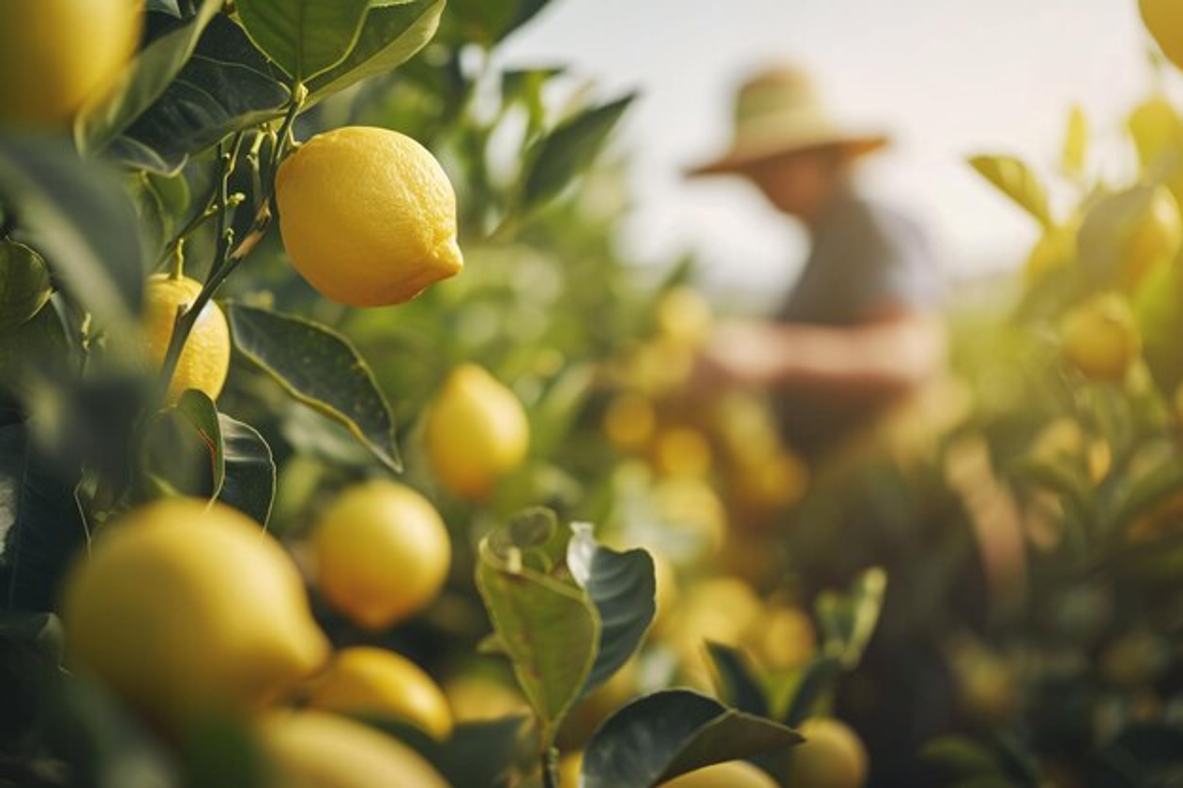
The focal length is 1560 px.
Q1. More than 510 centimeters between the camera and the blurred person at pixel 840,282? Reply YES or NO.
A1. NO

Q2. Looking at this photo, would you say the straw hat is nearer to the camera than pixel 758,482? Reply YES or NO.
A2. NO

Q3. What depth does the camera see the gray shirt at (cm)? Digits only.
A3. 270

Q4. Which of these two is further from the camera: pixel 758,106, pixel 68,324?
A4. pixel 758,106

